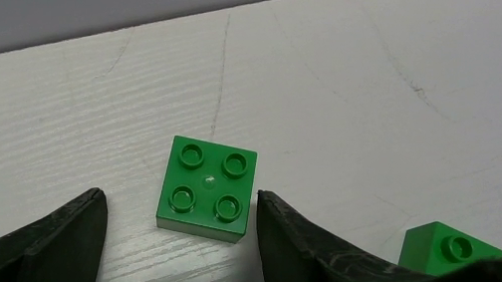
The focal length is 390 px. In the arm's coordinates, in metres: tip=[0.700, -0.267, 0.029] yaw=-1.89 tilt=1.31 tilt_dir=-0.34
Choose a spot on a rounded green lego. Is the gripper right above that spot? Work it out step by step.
Rounded green lego: pixel (227, 208)
Where the gripper would land: (180, 199)
Gap right in the picture ≈ 0.016 m
Gap up in the picture ≈ -0.006 m
Picture right, in the arm's axes = (cos(yaw), sin(yaw)) = (cos(-1.89), sin(-1.89)) = (-0.314, -0.949)
Picture up, in the arm's axes = (-sin(yaw), cos(yaw)) = (0.949, -0.314)
Move = gap right × picture right + gap up × picture up = 0.016 × (-0.314, -0.949) + (-0.006) × (0.949, -0.314) = (-0.011, -0.013) m
Target = tip + move = (0.700, -0.267) + (-0.011, -0.013) = (0.689, -0.280) m
Length of the move = √((-0.011)² + (-0.013)²) = 0.017 m
Lined up (within 0.02 m)? 0.017 < 0.02, so yes
